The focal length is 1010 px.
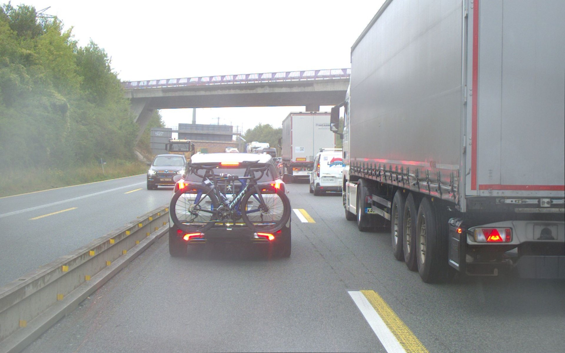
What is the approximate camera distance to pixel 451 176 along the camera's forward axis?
9198 mm

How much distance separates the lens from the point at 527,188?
9071mm

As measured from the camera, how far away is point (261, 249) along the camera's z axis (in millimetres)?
13828

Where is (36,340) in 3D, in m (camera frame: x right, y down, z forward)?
(-1.89, 1.28, 7.78)

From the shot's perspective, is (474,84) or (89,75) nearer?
(474,84)

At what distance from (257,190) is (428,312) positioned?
14.5ft

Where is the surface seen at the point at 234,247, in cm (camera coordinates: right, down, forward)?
(-64, 102, 1388)

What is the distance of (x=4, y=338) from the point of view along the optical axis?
7.17 m

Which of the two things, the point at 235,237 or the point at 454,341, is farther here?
the point at 235,237

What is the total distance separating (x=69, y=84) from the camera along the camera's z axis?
7447 centimetres

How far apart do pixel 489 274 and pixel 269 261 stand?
16.2 ft

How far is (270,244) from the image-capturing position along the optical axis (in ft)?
44.6

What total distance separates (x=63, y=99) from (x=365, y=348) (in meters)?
55.6

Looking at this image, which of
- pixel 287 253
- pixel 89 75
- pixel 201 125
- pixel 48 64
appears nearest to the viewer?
pixel 201 125

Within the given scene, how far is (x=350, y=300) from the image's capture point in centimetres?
1061

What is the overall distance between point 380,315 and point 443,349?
0.79 m

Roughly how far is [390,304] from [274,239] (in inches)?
136

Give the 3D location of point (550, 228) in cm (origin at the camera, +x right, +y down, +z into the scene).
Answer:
(363, 74, 1354)

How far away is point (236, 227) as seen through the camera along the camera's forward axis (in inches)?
538

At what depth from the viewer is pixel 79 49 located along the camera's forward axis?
77.7 meters

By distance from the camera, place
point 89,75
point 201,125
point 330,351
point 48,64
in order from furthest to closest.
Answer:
point 89,75
point 48,64
point 201,125
point 330,351

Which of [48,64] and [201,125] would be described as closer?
[201,125]

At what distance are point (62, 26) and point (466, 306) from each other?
7230 centimetres
